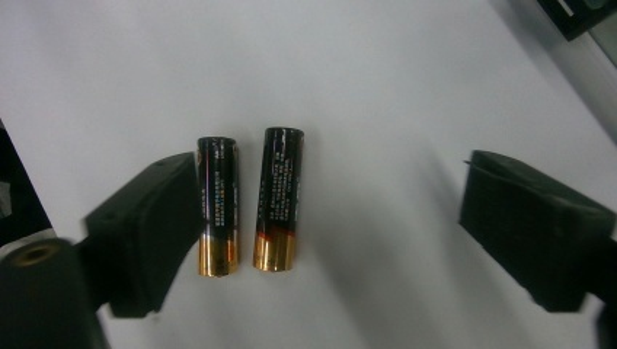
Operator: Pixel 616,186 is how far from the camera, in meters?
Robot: It's roughly 0.104 meters from the lens.
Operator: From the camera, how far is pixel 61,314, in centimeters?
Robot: Depth: 4.8 centimeters.
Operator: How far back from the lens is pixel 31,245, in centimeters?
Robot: Roughly 6.0 centimeters.
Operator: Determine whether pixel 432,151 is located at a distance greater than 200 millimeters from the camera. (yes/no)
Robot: No.
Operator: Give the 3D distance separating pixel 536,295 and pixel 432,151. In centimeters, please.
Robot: Looks like 5.6 centimeters.
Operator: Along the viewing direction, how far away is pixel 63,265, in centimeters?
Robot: That's 5.6 centimeters.
